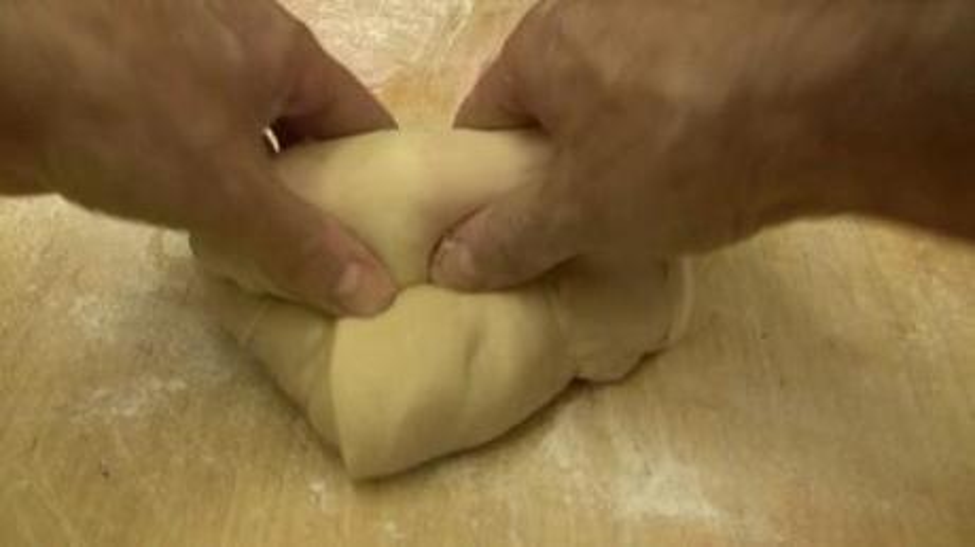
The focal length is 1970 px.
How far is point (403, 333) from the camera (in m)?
0.68
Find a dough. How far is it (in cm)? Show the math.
Location: (431, 327)
Opposite edges: (210, 285), (681, 323)
Span in pixels = sqrt((681 - 210)^2 + (323 - 285)^2) = 473 px
Real span ≈ 16.5 cm
Depth = focal length * real span / span in pixels = 1970 * 16.5 / 473 = 68.7 cm
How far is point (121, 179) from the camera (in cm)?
62.7
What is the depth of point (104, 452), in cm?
69.8
